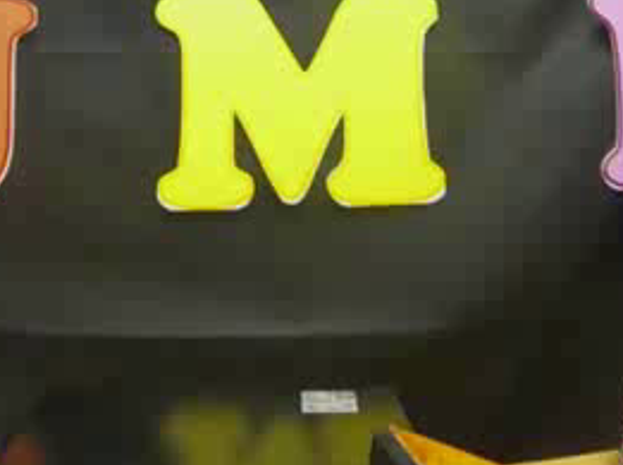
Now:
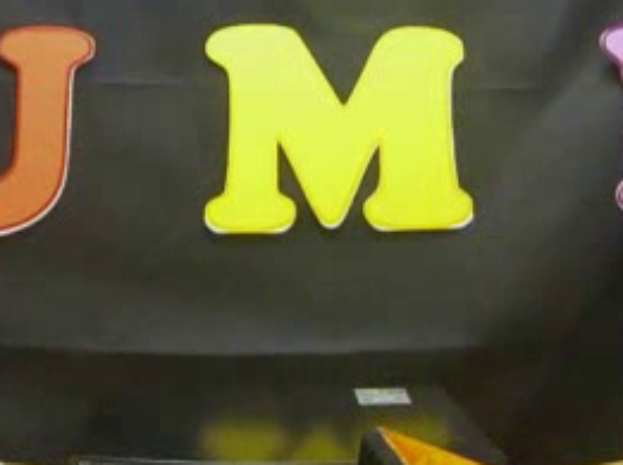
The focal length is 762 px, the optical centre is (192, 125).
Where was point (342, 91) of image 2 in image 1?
[303, 57]
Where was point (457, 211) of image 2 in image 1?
[427, 184]
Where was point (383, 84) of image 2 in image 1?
[347, 48]
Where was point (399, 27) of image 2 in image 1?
out of view
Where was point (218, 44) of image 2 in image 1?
[169, 8]
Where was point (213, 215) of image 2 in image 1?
[167, 192]
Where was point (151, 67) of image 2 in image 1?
[98, 35]
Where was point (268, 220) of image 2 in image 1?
[225, 196]
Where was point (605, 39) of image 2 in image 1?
out of view
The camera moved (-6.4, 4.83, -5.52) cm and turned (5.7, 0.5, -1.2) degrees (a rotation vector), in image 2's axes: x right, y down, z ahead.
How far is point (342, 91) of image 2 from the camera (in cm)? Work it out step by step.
Match in image 1: (303, 57)
Lens distortion: too large to triangulate
Depth by eye ≈ 92.8 cm
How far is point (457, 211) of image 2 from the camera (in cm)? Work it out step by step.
Match in image 1: (427, 184)
Lens distortion: too large to triangulate
Depth by eye ≈ 90.6 cm
